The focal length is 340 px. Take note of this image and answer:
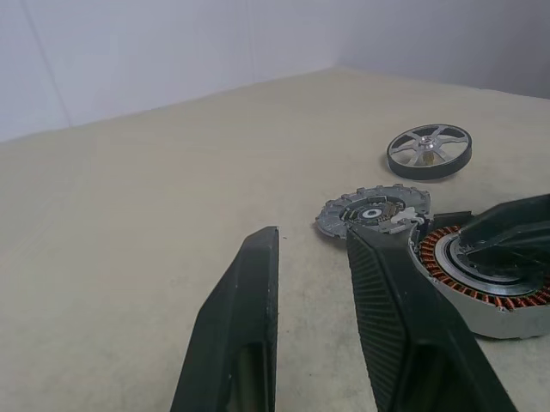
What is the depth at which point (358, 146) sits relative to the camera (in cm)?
39.5

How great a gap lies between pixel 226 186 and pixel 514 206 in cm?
23.3

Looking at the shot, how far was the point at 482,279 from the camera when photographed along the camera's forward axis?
0.569 ft

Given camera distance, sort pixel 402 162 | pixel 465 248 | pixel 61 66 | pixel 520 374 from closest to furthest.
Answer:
pixel 520 374 < pixel 465 248 < pixel 402 162 < pixel 61 66

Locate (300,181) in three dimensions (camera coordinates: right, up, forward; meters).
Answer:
(0.024, 0.026, 0.327)

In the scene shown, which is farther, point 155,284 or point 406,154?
point 406,154

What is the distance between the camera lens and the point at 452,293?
16.7 centimetres

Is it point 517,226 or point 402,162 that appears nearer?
point 517,226

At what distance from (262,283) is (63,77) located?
660 mm

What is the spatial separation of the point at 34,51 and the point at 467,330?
2.263ft

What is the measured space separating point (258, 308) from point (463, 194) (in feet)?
0.884

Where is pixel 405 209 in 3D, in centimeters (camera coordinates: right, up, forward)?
(9.1, -0.1, 23.8)

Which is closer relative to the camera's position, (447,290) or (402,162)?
(447,290)

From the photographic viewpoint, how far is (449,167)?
308 millimetres

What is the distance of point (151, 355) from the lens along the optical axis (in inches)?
6.79

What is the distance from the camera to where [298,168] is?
354mm

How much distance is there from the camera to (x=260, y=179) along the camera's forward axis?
33.8 centimetres

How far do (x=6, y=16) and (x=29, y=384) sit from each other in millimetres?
579

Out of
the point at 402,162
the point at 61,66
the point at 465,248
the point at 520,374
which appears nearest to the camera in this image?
the point at 520,374

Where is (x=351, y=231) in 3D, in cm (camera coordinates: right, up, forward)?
(2.1, -0.6, 9.5)

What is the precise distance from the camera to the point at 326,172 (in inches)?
13.37

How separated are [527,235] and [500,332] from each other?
0.168ft

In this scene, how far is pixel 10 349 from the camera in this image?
18.1 centimetres
